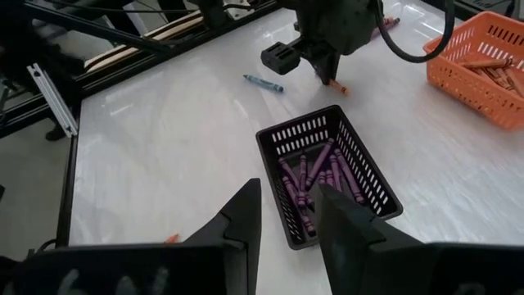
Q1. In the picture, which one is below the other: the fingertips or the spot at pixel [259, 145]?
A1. The fingertips.

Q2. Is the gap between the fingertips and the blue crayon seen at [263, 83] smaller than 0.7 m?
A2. Yes.

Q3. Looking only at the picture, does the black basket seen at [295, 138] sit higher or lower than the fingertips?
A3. Higher.

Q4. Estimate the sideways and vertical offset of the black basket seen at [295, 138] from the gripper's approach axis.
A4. Right: 3.2 cm / down: 5.8 cm.

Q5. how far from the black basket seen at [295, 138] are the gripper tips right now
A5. 25.3 cm.

